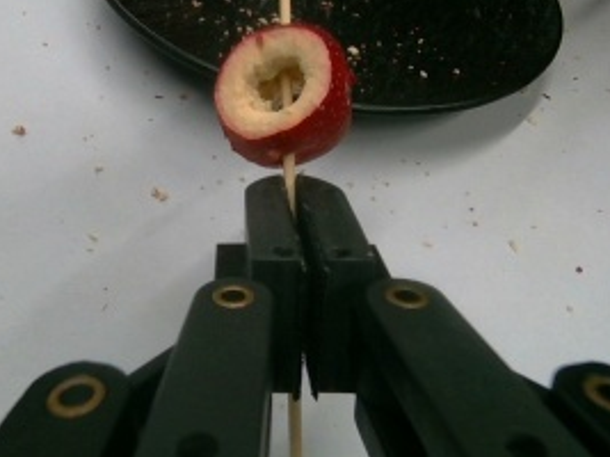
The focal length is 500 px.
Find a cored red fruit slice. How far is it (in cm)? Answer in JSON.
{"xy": [293, 51], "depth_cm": 8.9}
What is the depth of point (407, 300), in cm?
7.1
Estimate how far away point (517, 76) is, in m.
0.182
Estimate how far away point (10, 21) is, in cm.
20.4
